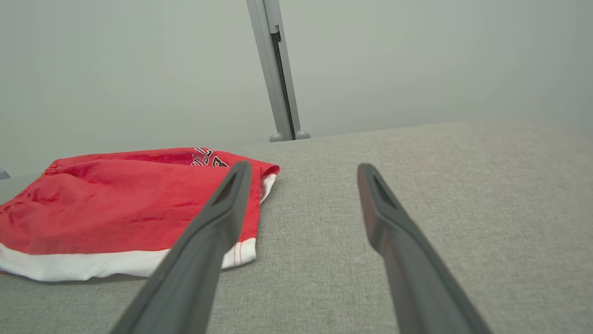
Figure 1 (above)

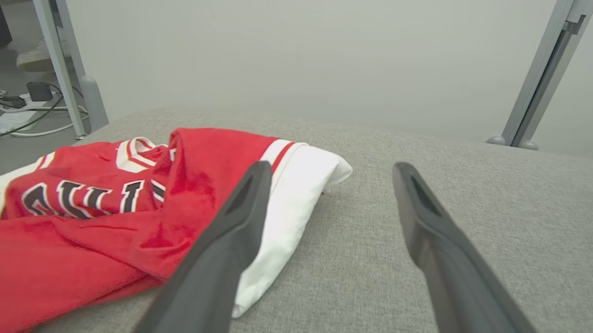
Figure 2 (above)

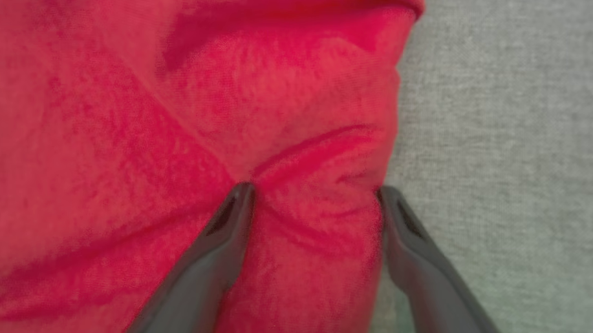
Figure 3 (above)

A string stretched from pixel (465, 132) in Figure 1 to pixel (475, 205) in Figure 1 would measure 15.1 centimetres.
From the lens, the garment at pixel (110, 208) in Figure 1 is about 25.0 centimetres away.
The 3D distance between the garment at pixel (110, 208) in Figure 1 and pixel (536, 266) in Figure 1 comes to 34.4 centimetres.
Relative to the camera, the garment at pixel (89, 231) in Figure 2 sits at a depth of 20.1 centimetres.
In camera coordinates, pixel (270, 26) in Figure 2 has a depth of 63.1 centimetres.
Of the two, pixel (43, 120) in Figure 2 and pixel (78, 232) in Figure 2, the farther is pixel (43, 120) in Figure 2.
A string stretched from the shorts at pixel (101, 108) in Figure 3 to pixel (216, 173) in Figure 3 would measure 5.5 centimetres.
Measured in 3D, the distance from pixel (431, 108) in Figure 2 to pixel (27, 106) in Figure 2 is 135.4 centimetres.
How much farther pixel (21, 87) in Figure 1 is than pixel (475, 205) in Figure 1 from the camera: 47.9 centimetres.
